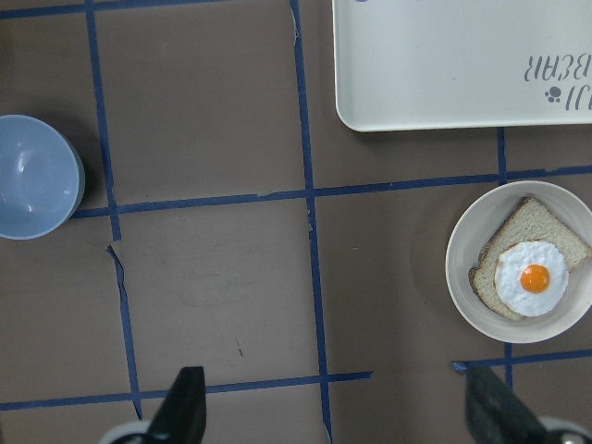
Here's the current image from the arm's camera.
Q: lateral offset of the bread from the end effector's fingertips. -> right 264 mm
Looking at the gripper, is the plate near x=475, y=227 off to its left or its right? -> right
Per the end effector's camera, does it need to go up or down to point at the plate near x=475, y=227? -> up
